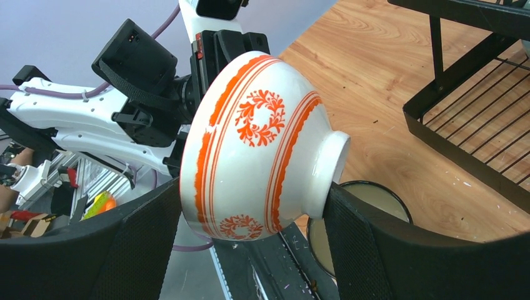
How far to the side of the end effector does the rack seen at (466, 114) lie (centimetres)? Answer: Right 29.4 centimetres
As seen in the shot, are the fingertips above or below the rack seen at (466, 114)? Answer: Below
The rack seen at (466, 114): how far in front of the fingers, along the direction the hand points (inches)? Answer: Approx. 7.9 inches
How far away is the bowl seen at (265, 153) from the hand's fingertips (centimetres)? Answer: Approx. 4.0 centimetres
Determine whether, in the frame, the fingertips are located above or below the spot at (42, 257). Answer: Above
